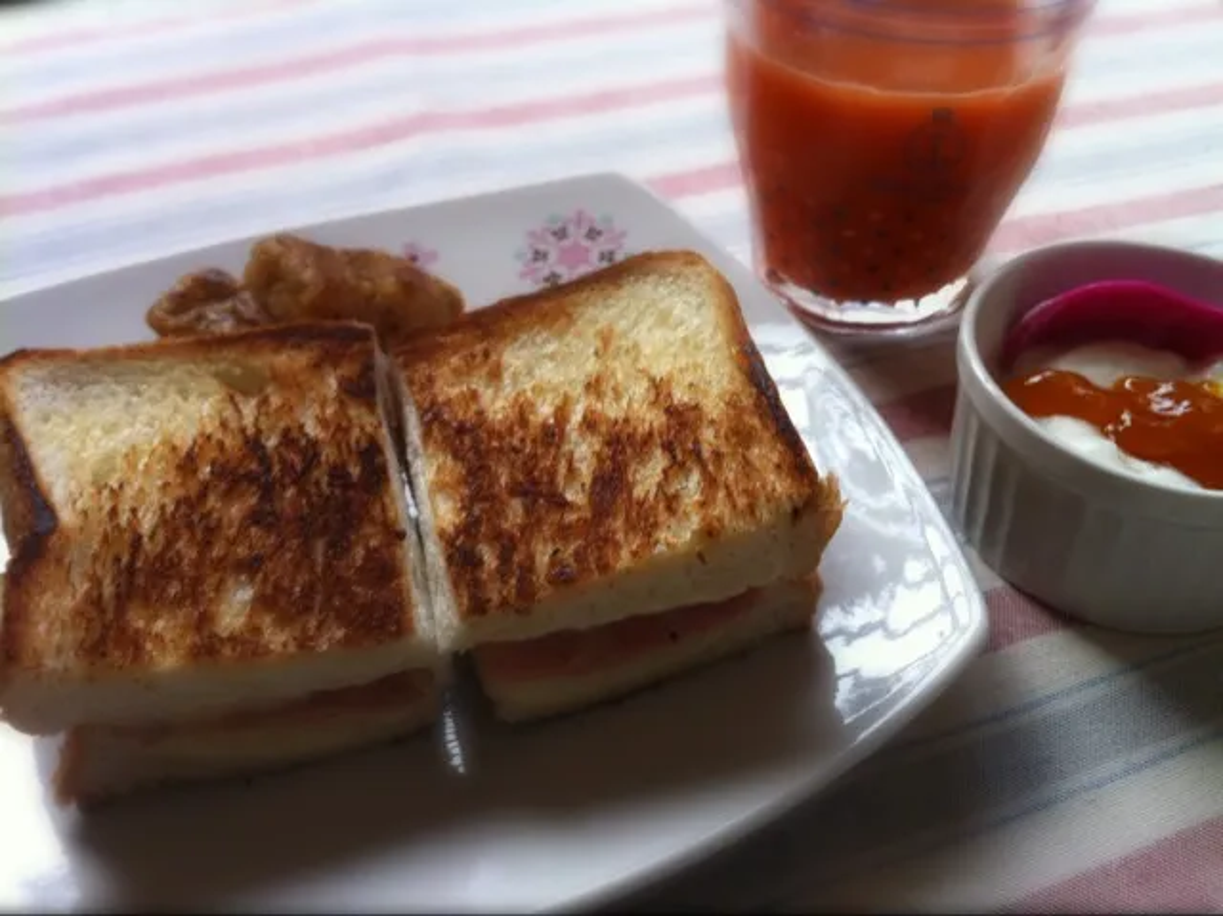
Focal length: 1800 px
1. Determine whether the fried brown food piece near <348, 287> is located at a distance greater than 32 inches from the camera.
no
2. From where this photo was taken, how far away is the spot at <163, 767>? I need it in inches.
That's 17 inches.
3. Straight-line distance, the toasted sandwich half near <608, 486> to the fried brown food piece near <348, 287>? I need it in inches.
Just about 4 inches.
